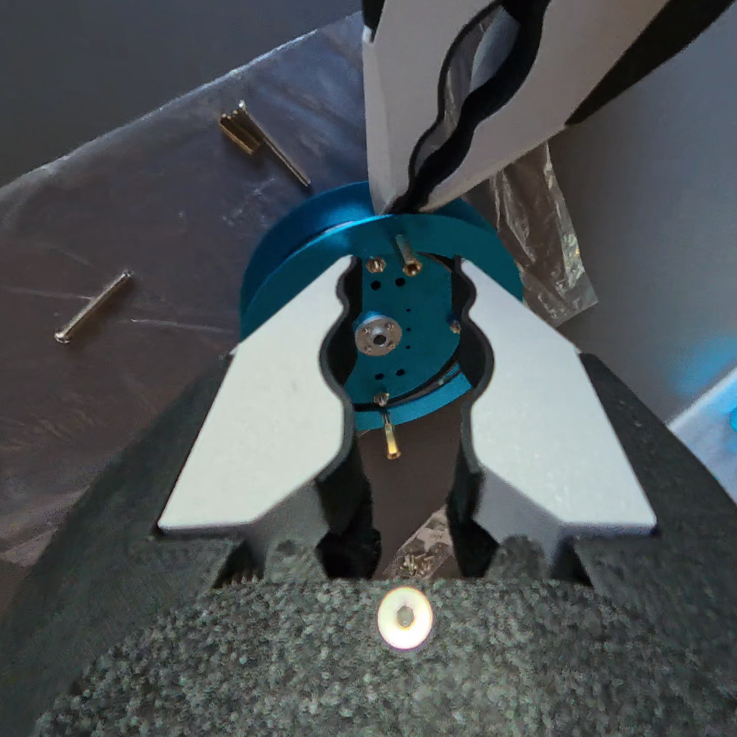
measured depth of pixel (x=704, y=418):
12in.
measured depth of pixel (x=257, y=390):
4in.
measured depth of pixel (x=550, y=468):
3in.
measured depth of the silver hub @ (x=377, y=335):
7in.
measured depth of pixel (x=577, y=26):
4in.
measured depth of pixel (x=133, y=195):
7in.
